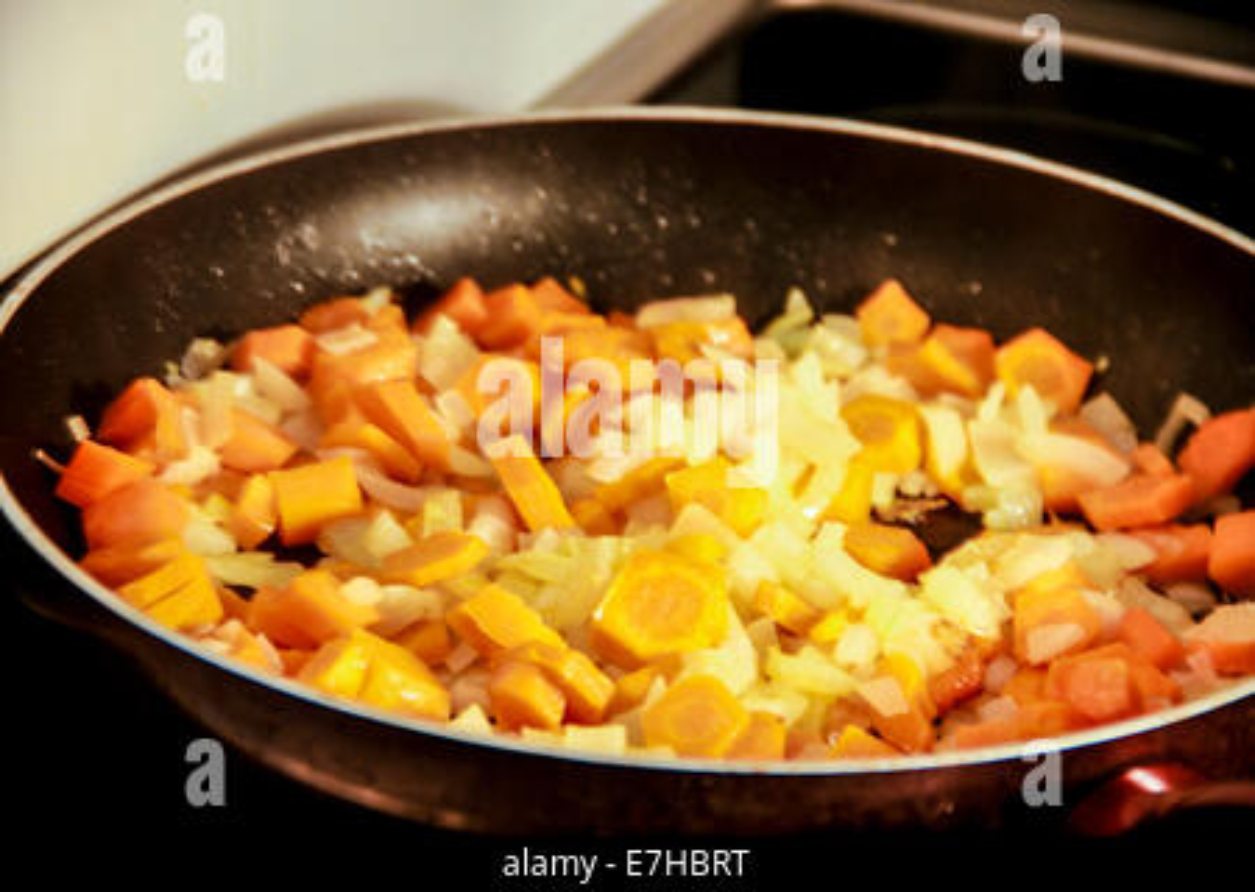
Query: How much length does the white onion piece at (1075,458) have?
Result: 2.1 cm.
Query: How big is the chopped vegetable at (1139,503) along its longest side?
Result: 2.1 cm.
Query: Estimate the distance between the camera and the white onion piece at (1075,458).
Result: 45.2 cm.
